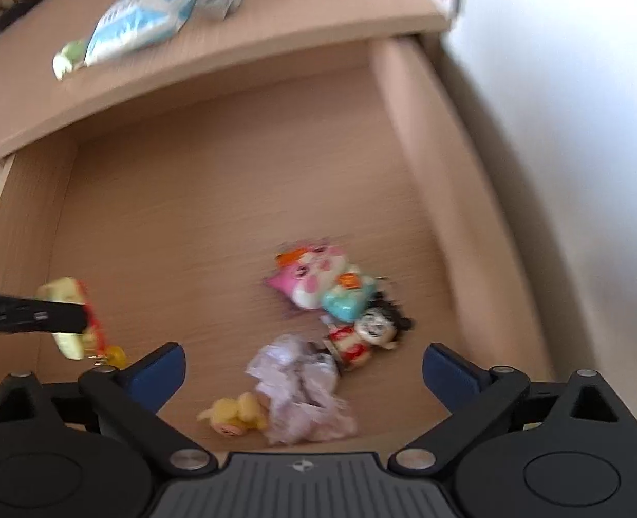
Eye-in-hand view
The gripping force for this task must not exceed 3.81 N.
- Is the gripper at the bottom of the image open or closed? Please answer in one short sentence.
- The gripper is open.
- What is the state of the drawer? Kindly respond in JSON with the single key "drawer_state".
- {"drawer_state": "open"}
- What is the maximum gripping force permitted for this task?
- 3.81 N
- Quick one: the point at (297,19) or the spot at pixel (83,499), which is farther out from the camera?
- The point at (297,19) sits farther back.
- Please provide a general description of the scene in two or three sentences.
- The camera looks down past a dark gripper with blue pads into a piece of light wood-coloured furniture. Several small, colourful toy-like figures and a crumpled pale plastic item lie inside it, near the front. A blue-and-white packet rests on the surface above, and a pale wall stands to the right.
